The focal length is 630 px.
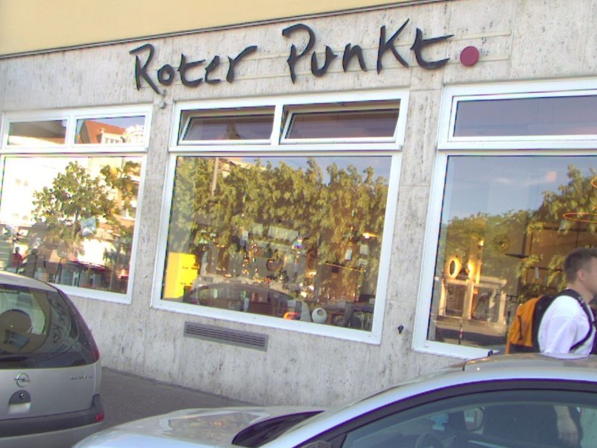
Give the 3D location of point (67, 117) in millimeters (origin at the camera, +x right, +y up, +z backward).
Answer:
(-3378, 1470, -9545)

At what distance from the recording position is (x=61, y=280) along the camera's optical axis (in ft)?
30.3

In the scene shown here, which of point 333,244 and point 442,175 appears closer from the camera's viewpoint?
point 442,175

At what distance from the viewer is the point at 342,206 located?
12445mm

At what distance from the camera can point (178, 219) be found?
8532mm

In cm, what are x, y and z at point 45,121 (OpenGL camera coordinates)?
(-381, 147, -982)

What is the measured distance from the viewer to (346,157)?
23.1 ft

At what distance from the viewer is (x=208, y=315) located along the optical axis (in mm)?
7757

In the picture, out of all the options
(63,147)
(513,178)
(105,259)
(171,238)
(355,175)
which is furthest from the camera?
(355,175)

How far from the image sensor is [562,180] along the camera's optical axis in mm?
9664

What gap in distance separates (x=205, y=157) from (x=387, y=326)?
320cm

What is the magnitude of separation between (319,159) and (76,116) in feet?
13.5

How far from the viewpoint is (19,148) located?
10.0m

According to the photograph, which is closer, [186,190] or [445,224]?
[445,224]

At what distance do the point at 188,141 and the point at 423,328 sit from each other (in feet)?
13.5

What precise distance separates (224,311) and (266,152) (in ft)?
6.20

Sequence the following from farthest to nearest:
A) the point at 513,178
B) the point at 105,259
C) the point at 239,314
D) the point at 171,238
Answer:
1. the point at 513,178
2. the point at 105,259
3. the point at 171,238
4. the point at 239,314

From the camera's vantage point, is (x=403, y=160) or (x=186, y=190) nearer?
(x=403, y=160)

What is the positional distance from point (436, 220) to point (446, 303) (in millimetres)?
809

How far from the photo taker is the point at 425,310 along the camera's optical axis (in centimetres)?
636

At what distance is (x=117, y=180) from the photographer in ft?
52.0

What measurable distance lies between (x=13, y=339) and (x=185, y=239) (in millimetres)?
4707

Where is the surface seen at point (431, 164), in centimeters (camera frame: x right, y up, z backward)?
(134, 57, -651)
